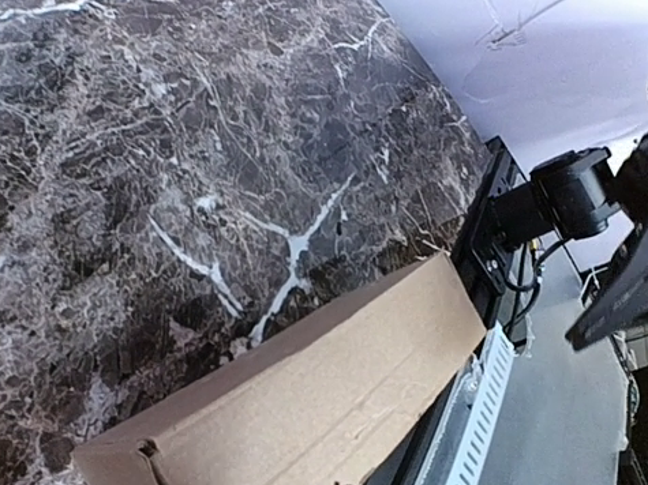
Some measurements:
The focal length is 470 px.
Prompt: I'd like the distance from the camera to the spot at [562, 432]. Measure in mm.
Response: 465 mm

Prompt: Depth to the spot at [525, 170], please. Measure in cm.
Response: 69 cm

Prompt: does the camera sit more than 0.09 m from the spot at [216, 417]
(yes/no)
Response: Yes

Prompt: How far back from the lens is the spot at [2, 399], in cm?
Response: 15 cm

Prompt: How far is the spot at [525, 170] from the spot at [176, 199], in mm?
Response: 601 mm

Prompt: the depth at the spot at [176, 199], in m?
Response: 0.25 m

